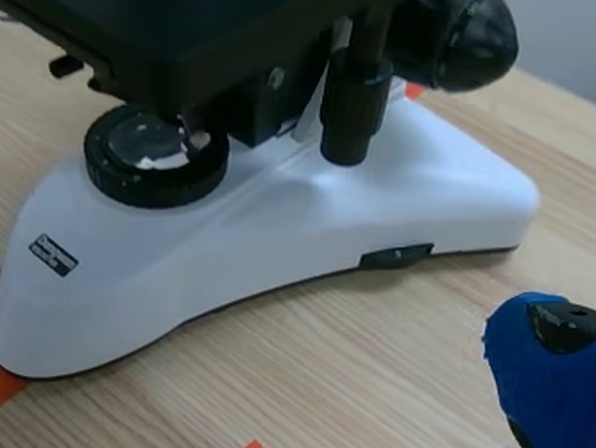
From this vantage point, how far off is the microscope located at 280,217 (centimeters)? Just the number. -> 33.6
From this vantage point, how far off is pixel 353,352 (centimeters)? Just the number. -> 35.6
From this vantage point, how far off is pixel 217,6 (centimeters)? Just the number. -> 21.0
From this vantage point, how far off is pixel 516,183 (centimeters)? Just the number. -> 40.2
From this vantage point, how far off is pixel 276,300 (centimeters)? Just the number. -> 37.4
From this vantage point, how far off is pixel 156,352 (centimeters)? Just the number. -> 34.1
